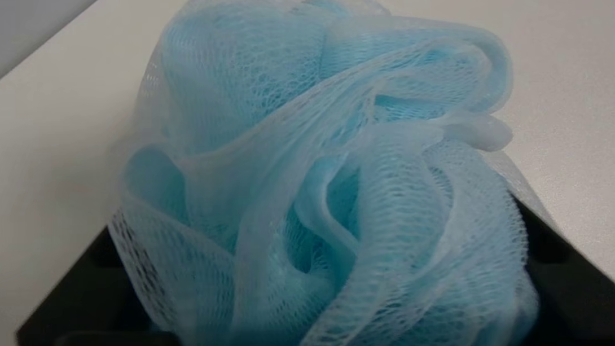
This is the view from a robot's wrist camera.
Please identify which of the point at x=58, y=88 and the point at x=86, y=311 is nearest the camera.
The point at x=86, y=311.
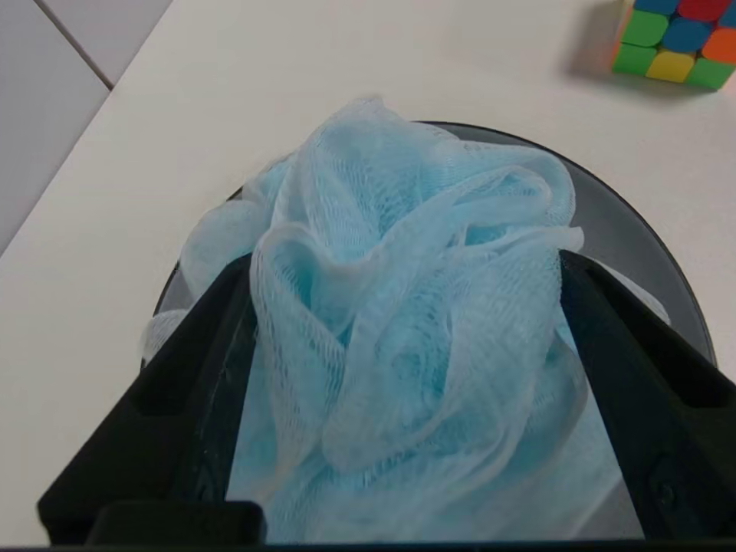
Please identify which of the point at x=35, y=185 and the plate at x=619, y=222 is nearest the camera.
The plate at x=619, y=222.
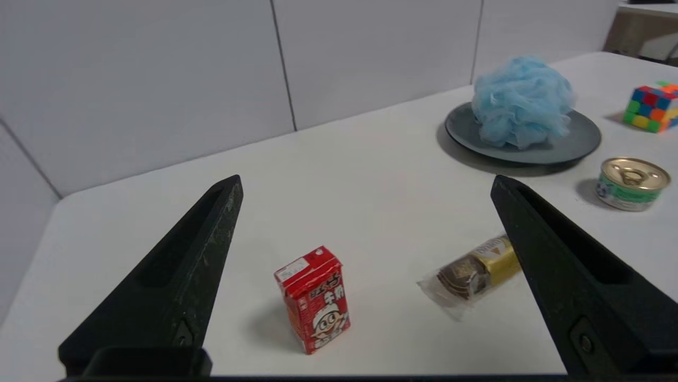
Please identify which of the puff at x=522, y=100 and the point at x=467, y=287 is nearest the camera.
The point at x=467, y=287.
